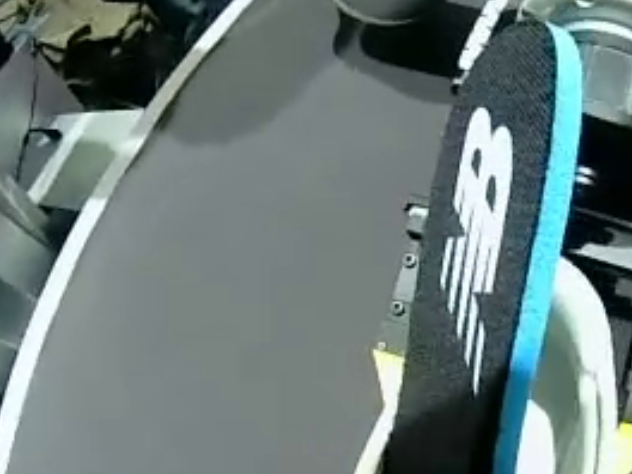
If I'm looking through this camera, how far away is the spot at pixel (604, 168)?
14 cm
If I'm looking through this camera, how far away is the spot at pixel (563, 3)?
19 cm
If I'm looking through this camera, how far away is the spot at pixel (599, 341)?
12 cm
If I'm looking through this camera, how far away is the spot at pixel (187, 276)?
33 cm
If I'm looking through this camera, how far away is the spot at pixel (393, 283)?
27 cm
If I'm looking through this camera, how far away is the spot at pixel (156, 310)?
33 cm
